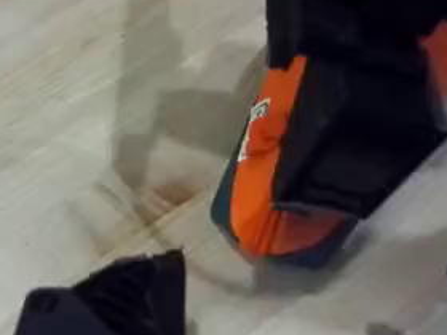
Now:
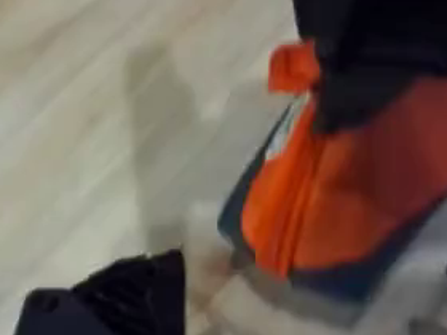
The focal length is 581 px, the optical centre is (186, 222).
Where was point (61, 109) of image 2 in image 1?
[62, 25]
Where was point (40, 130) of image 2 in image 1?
[40, 40]
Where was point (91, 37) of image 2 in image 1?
out of view
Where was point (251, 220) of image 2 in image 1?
moved
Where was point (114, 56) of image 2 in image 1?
out of view
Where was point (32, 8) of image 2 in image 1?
out of view
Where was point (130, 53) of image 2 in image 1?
out of view
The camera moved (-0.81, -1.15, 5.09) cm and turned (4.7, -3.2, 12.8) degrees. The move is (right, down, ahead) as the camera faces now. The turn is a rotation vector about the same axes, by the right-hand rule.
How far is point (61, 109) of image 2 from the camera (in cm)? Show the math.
Match in image 1: (62, 25)
Lens distortion: small
Without the rotation = (62, 25) rotated by (-4.7, 3.2, -12.8) degrees = (64, 106)
Disparity in x = 64 - 61 = 3 px, too small to triangulate
Estimated depth ~ 39.6 cm
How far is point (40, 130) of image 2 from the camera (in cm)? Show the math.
Match in image 1: (40, 40)
Lens distortion: small
Without the rotation = (40, 40) rotated by (-4.7, 3.2, -12.8) degrees = (46, 125)
Disparity in x = 46 - 40 = 6 px, too small to triangulate
Estimated depth ~ 39.1 cm
